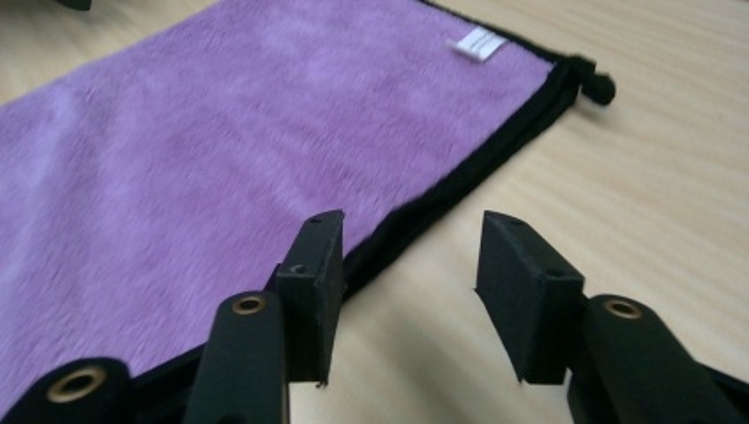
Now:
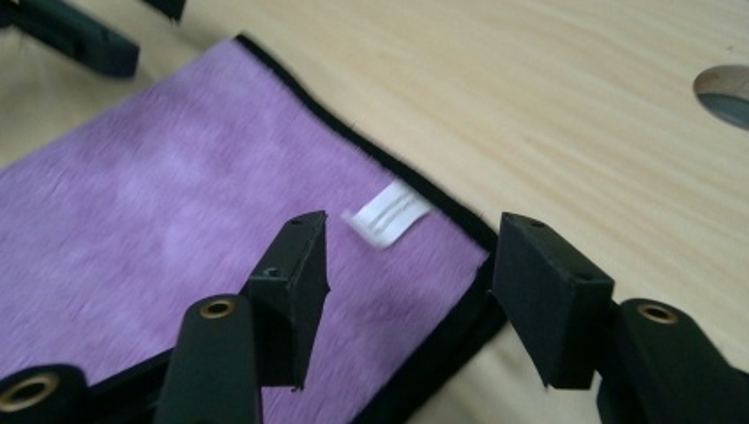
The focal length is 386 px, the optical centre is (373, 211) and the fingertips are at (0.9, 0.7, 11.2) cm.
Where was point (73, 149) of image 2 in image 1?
[220, 15]
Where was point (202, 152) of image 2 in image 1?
[322, 17]
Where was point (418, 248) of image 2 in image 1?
[503, 63]
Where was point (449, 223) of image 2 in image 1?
[523, 48]
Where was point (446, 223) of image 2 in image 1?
[521, 48]
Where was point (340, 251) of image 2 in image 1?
[446, 67]
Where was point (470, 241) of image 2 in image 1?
[540, 58]
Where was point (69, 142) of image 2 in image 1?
[216, 10]
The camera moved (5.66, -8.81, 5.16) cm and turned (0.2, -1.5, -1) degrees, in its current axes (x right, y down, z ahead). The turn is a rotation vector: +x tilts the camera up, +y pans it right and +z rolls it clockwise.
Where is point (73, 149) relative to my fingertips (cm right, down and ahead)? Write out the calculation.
Match in image 1: (220, 15)
Lens distortion: small
Corrected for the turn = (220, 15) rotated by (-0.2, 1.5, 1) degrees = (235, 16)
Parallax in x = 235 - 73 = 162 px
Pixels from centre = 235 - 373 = -138 px
Depth = (focal length * move right - pixels from centre * move ahead) / parallax = (386 * 5.66 - (-138) * 5.16) / 162 = (2184.76 - (-712.08)) / 162 = 2896.84 / 162 = 17.9 cm
Right of the camera ~ -14.1 cm
Down from the camera ~ -2.9 cm
From the fingertips = (right, down, depth) - fingertips = (-14.1, -2.9, 17.9) - (0.9, 0.7, 11.2) = (-15.0, -3.6, 6.7) cm
Between the fingers? no
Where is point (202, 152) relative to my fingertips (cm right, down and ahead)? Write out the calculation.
Match in image 1: (322, 17)
Lens distortion: small
Corrected for the turn = (322, 17) rotated by (-0.2, 1.5, 1) degrees = (336, 18)
Parallax in x = 336 - 202 = 134 px
Pixels from centre = 336 - 373 = -37 px
Depth = (focal length * move right - pixels from centre * move ahead) / parallax = (386 * 5.66 - (-37) * 5.16) / 134 = (2184.76 - (-190.92)) / 134 = 2375.68 / 134 = 17.7 cm
Right of the camera = (x - centre x) * depth / focal length = (202 - 373) * 17.7 / 386 = -7.8 cm
Down from the camera = (y - centre y) * depth / focal length = (152 - 211) * 17.7 / 386 = -2.7 cm
From the fingertips = (right, down, depth) - fingertips = (-7.8, -2.7, 17.7) - (0.9, 0.7, 11.2) = (-8.7, -3.4, 6.5) cm
Between the fingers? no
